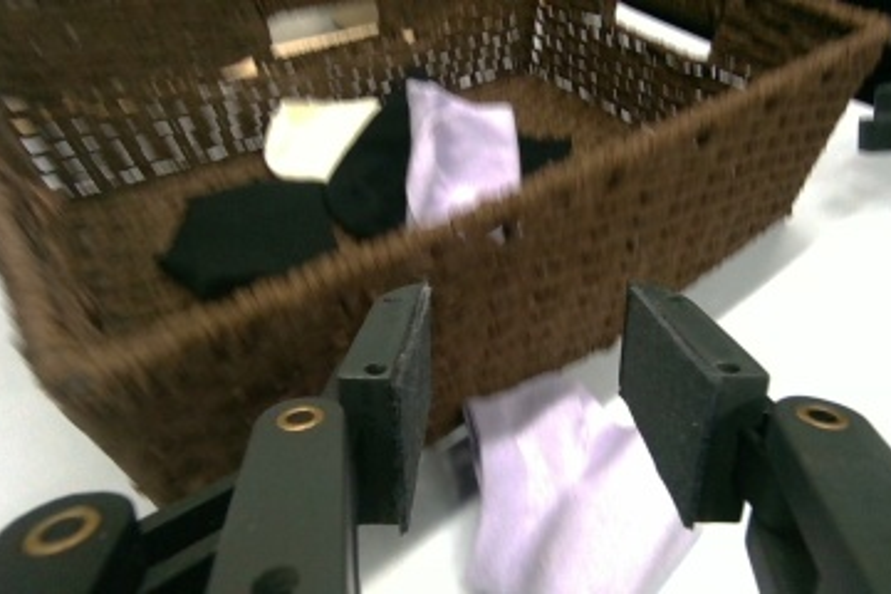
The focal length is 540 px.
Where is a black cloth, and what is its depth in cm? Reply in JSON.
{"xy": [256, 228], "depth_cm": 29.5}
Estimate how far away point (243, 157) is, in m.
0.356
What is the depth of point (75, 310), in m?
0.156
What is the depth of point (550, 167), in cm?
35.6
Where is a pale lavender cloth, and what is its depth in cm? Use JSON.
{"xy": [580, 530], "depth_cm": 19.6}
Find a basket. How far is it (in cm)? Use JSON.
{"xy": [107, 129], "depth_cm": 30.3}
